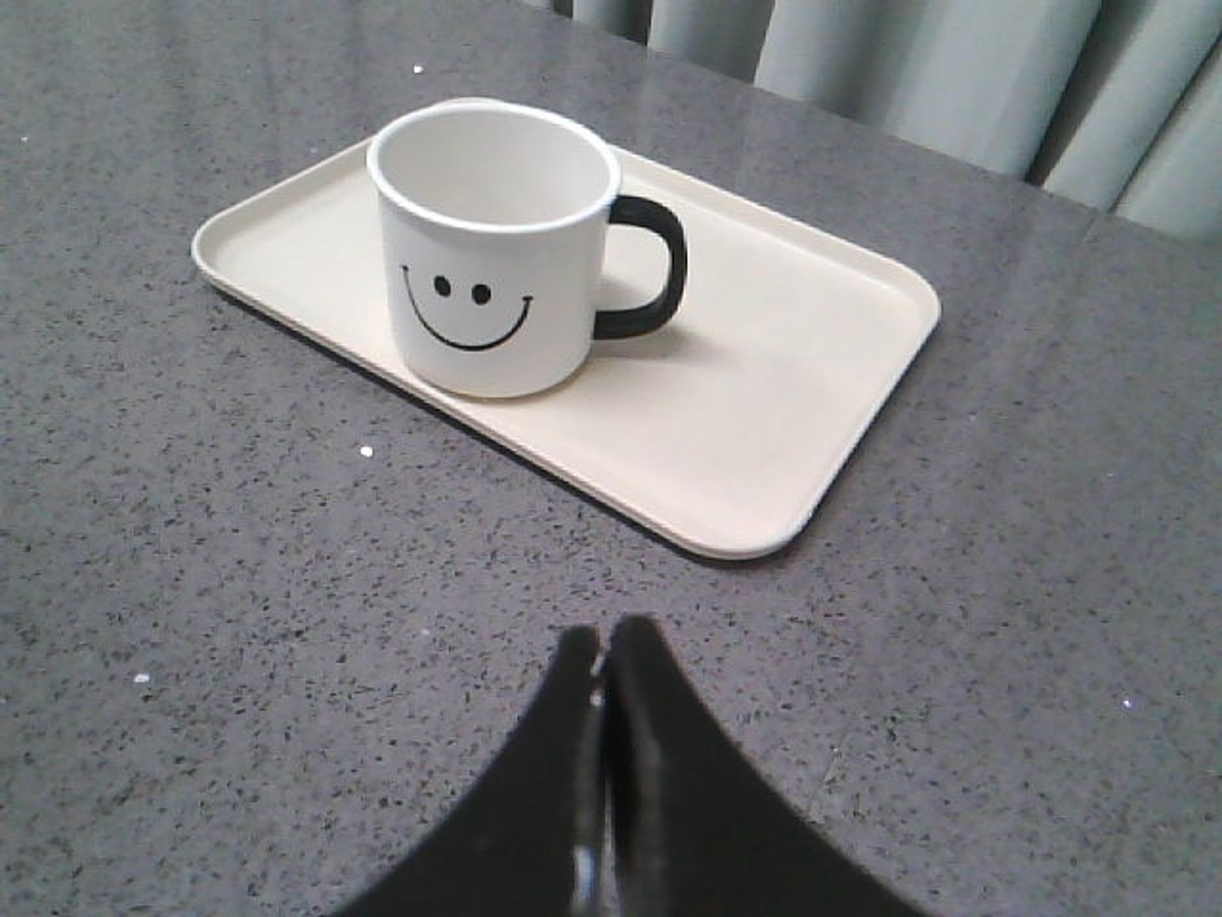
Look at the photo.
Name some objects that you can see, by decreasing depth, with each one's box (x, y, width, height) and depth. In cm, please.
- white smiley mug: [367, 99, 320, 298], 41.3 cm
- beige rectangular tray: [193, 141, 746, 419], 39.0 cm

